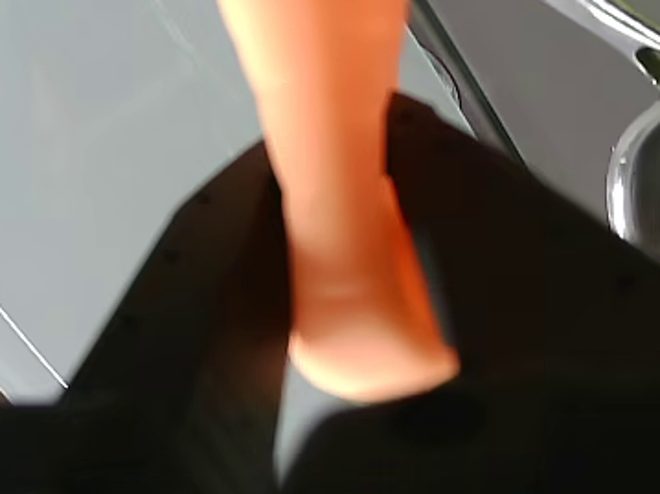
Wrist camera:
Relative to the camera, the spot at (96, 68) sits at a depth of 460 mm.
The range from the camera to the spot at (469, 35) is 507 mm.
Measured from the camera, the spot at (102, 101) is 467 mm away.
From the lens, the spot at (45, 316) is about 475 mm away.
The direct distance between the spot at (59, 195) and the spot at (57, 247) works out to 32 mm.
